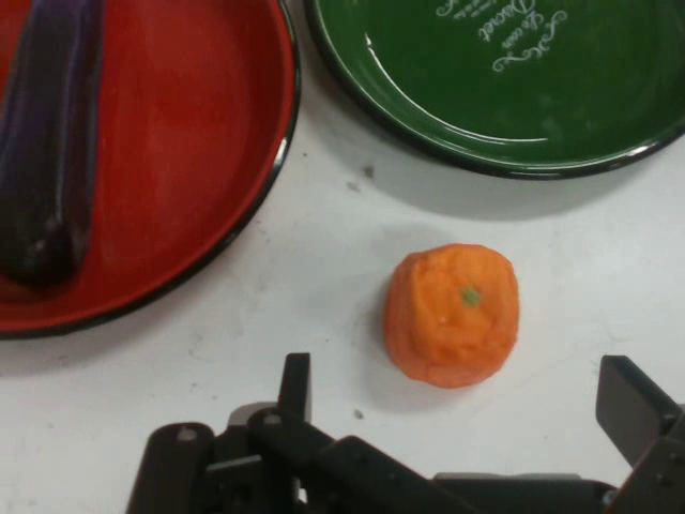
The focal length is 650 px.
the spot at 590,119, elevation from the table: 0 mm
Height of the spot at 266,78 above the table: 17 mm
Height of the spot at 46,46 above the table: 32 mm
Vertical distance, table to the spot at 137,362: 0 mm
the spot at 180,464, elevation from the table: 182 mm
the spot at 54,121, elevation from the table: 31 mm
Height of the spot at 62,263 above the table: 18 mm
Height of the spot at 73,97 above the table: 27 mm
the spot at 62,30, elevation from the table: 31 mm
